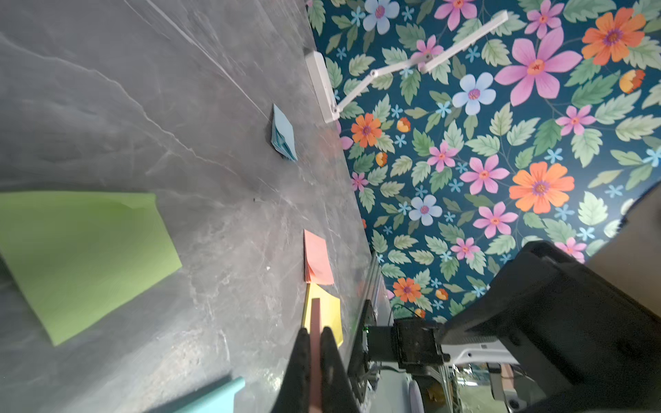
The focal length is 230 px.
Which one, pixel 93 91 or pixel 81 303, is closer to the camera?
pixel 81 303

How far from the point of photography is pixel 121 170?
0.506ft

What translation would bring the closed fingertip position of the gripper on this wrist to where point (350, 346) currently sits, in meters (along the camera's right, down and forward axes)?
(0.058, 0.195, 0.342)

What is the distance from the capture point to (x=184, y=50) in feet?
0.72

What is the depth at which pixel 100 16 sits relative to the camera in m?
0.16

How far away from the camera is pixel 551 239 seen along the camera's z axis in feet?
2.02

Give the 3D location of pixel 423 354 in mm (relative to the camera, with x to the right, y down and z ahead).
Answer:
(180, 237, 397)

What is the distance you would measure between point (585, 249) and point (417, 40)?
0.67 meters

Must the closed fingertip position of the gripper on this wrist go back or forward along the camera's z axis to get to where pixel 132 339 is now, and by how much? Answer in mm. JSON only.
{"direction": "forward", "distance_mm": 47}

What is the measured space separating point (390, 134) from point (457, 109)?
0.562 ft

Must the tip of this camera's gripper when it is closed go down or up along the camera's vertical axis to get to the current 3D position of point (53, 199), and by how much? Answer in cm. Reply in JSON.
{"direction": "up", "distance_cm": 5.5}

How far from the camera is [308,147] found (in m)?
0.44

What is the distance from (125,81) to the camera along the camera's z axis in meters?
0.17

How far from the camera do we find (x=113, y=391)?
13.0 cm

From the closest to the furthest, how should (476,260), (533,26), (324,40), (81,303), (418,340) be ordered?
(81,303)
(418,340)
(533,26)
(324,40)
(476,260)

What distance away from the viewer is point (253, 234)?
257 millimetres

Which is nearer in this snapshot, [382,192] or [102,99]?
[102,99]

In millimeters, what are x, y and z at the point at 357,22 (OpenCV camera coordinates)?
(101, -459, 610)

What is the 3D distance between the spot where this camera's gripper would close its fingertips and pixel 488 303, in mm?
99

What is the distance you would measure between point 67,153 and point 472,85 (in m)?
0.73

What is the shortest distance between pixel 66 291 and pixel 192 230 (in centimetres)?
8.0

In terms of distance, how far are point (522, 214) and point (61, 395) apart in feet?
2.77

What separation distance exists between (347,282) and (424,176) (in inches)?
15.18

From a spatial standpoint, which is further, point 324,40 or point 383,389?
point 324,40

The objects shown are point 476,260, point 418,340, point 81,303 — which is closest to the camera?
point 81,303

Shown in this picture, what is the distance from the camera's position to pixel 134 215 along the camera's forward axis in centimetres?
15.7

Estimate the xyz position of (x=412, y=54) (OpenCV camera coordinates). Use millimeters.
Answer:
(239, -369, 592)
